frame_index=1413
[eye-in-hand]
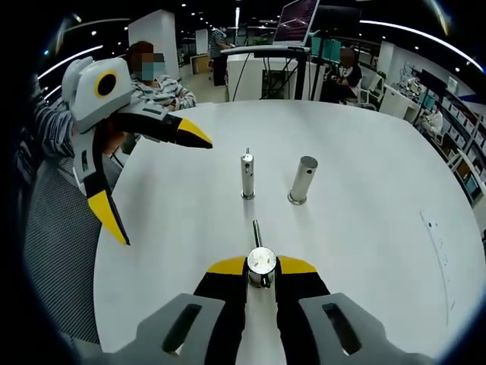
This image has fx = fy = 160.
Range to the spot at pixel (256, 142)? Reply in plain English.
The depth of the spot at pixel (256, 142) is 286 mm.

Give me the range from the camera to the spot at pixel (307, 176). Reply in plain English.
Measured from the camera, the spot at pixel (307, 176) is 162 mm away.

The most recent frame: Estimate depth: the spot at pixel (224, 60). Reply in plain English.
The camera's distance to the spot at pixel (224, 60) comes out to 2486 mm.

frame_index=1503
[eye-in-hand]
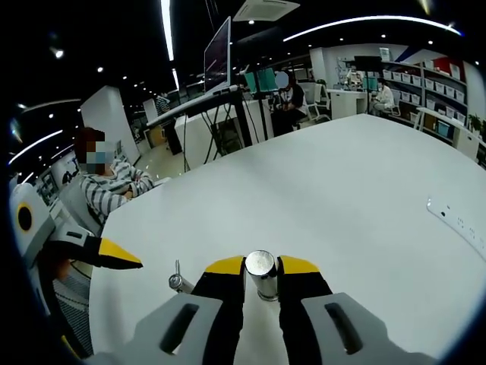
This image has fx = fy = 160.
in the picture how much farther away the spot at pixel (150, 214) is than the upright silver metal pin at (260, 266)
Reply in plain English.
The depth gap between the upright silver metal pin at (260, 266) and the farther spot at pixel (150, 214) is 177 mm.

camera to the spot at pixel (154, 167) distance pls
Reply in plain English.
The estimated depth of the spot at pixel (154, 167) from the camera is 2811 mm.

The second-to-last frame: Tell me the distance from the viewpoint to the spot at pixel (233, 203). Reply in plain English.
The spot at pixel (233, 203) lies at roughly 202 mm from the camera.

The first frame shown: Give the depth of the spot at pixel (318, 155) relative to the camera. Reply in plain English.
Looking through the camera, the spot at pixel (318, 155) is about 266 mm away.

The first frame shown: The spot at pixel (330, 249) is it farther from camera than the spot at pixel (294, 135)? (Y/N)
N

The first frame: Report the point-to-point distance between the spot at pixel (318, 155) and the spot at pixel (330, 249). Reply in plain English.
Straight-line distance, the spot at pixel (318, 155) to the spot at pixel (330, 249): 169 mm.

